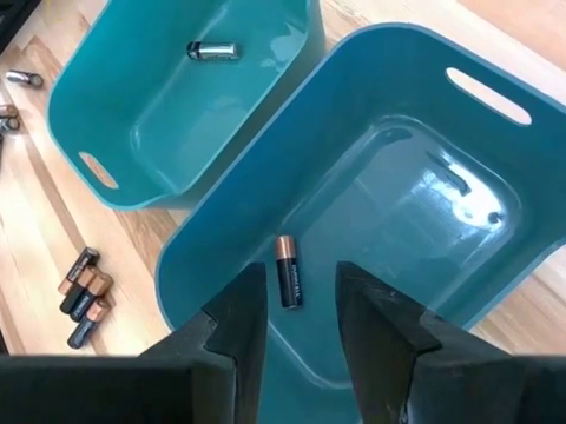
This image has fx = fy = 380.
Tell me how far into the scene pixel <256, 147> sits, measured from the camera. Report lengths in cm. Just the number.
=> 21.3
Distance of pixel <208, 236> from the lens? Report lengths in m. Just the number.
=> 0.238
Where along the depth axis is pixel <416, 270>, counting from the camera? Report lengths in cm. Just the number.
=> 24.4
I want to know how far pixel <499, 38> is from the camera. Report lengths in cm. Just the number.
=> 25.6
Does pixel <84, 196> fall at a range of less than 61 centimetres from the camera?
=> yes
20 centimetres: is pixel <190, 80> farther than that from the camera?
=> yes
